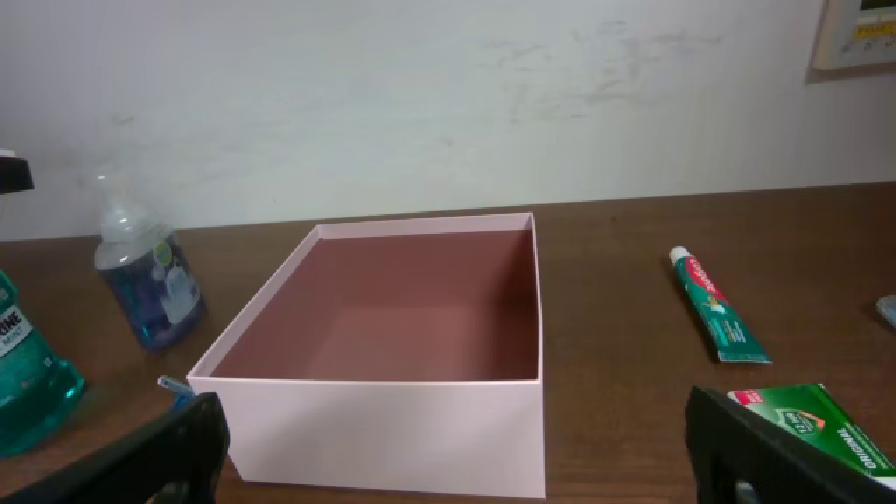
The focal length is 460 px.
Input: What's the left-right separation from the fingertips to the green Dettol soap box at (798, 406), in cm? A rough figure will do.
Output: 20 right
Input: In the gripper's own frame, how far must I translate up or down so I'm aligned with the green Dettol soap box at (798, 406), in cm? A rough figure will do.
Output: 12 down
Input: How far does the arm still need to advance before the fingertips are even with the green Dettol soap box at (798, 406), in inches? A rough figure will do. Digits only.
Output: 5
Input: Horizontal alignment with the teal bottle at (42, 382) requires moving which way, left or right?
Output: left
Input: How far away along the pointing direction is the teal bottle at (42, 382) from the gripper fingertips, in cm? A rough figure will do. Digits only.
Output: 21
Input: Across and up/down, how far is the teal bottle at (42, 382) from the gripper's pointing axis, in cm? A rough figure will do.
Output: 32 left and 17 down
